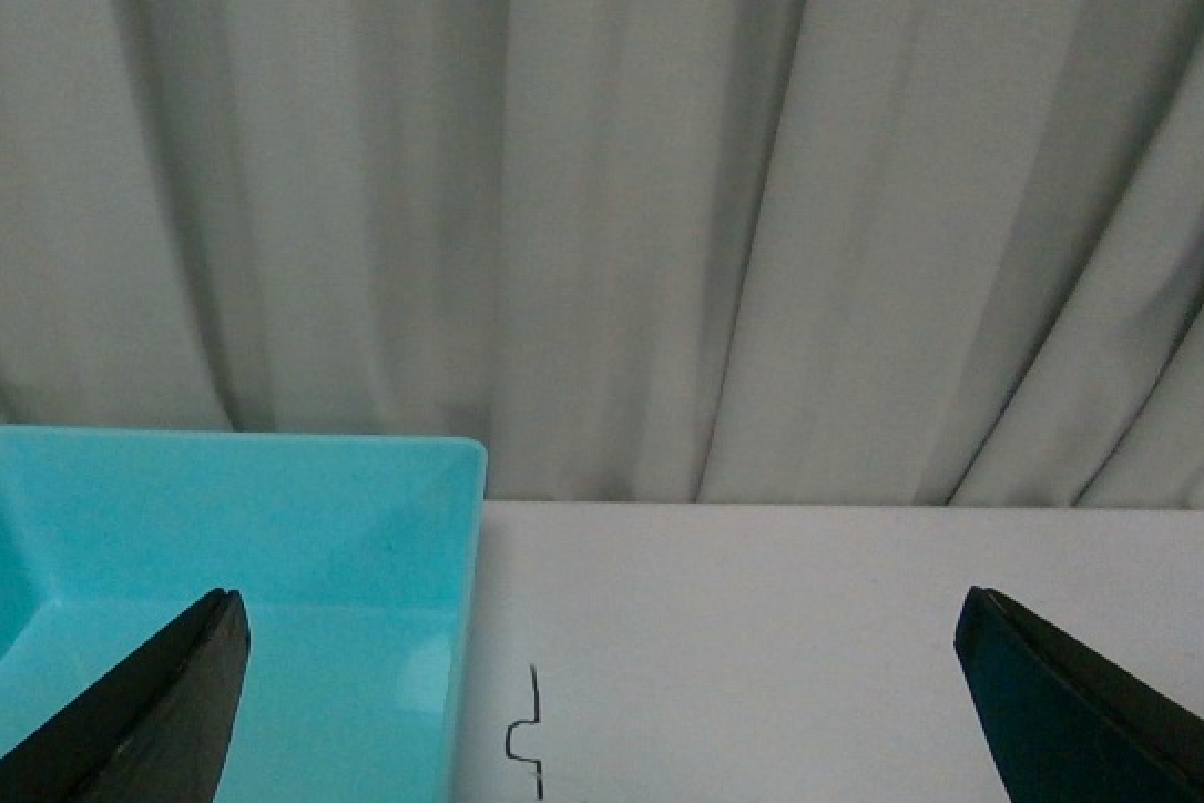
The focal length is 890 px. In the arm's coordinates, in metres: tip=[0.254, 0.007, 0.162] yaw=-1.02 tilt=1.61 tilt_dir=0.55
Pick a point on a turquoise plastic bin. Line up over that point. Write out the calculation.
Turquoise plastic bin: pixel (49, 546)
Spot straight below the gripper: below the image
Error right in the image ≈ -0.236 m
Error up in the image ≈ 0.279 m
Image right, in the arm's axes = (cos(yaw), sin(yaw)) = (cos(-1.02), sin(-1.02)) = (0.523, -0.852)
Image up, in the arm's axes = (-sin(yaw), cos(yaw)) = (0.852, 0.523)
Move = error right × image right + error up × image up = -0.236 × (0.523, -0.852) + 0.279 × (0.852, 0.523) = (0.114, 0.347) m
Goal = tip + move = (0.254, 0.007) + (0.114, 0.347) = (0.368, 0.354) m
Length of the move = √(0.114² + 0.347²) = 0.365 m
Lined up already (within 0.02 m)? 0.365 ≥ 0.02, so no
